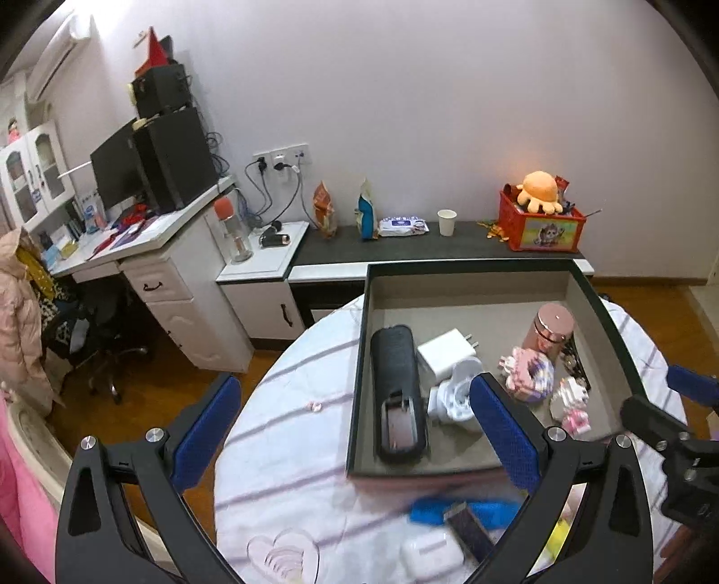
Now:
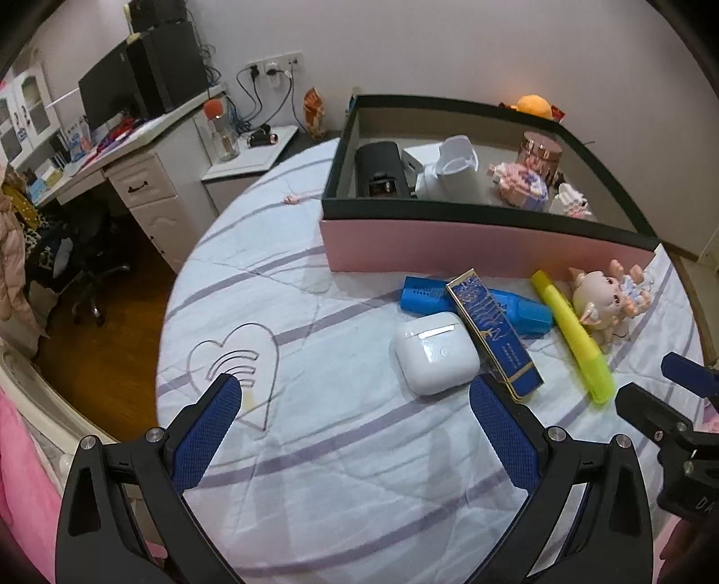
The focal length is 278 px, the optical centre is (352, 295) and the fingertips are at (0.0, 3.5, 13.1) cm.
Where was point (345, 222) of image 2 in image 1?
[367, 479]
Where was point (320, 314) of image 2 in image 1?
[347, 527]
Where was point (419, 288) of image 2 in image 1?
[425, 509]
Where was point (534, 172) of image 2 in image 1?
[542, 354]
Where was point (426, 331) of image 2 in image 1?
[425, 546]
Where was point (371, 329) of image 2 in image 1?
[385, 538]
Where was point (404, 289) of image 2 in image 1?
[413, 511]
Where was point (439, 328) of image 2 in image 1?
[435, 544]
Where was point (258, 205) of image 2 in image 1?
[282, 406]
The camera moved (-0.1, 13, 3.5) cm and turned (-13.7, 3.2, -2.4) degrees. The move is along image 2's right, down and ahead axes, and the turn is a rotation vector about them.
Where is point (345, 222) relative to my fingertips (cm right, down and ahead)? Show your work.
Match in image 1: (367, 479)
Lens distortion: too large to triangulate
Estimated depth ≈ 15.7 cm
Right of the camera = (x - centre x) × depth / focal length = (345 - 352) × 15.7 / 278 = -0.4 cm
Down from the camera = (y - centre y) × depth / focal length = (222 - 295) × 15.7 / 278 = -4.1 cm
Offset = (right, down, depth) - fingertips = (-0.4, -4.1, 15.7) - (0.0, 3.5, 13.1) = (-0.4, -7.6, 2.6) cm
Between the fingers? no
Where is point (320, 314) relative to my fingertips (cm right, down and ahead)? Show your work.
Match in image 1: (347, 527)
Lens distortion: too large to triangulate
Estimated depth ≈ 17.0 cm
Right of the camera = (x - centre x) × depth / focal length = (320 - 352) × 17.0 / 278 = -2.0 cm
Down from the camera = (y - centre y) × depth / focal length = (314 - 295) × 17.0 / 278 = 1.2 cm
Offset = (right, down, depth) - fingertips = (-2.0, 1.2, 17.0) - (0.0, 3.5, 13.1) = (-2.0, -2.3, 3.9) cm
Between the fingers? no
